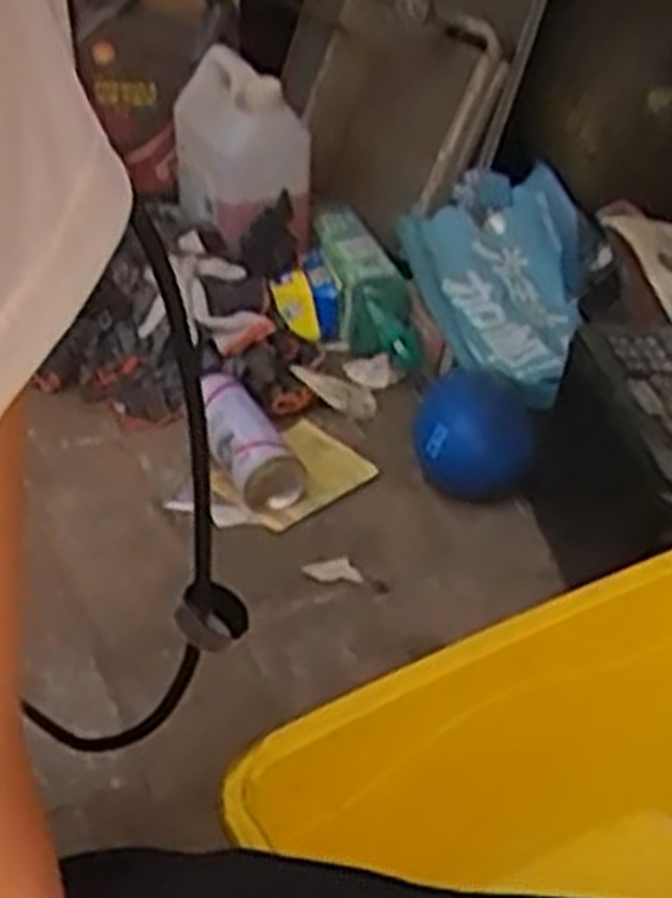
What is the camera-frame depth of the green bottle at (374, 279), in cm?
141.9
